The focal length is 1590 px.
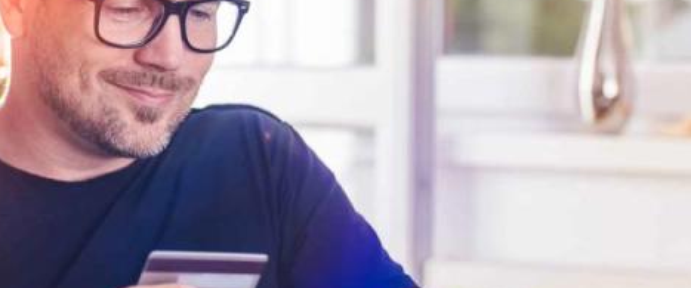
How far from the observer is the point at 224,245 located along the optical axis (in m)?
1.65

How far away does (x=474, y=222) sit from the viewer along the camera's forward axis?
9.40 ft

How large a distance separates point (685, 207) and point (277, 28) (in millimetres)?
795

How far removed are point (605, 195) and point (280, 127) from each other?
1.13m

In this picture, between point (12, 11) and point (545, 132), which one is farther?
point (545, 132)

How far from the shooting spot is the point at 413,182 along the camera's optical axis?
8.80 feet

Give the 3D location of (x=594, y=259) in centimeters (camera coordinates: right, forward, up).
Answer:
(44, 276, -20)

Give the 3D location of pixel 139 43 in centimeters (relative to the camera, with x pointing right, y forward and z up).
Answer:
(-20, 154, 10)

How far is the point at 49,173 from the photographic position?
5.12 ft

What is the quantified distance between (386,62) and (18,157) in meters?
1.18

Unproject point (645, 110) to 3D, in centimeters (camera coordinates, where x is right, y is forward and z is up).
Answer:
(53, 276, 6)

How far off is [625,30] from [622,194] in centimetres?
28

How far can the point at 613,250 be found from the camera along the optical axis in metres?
2.75

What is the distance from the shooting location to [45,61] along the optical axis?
1586 millimetres

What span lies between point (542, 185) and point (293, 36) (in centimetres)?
52

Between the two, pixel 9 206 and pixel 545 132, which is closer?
pixel 9 206

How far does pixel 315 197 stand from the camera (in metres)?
1.73

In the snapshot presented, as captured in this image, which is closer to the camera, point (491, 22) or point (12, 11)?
point (12, 11)

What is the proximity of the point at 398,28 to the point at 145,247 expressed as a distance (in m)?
1.14

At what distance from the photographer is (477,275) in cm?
273

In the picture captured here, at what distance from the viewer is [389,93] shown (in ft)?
8.76
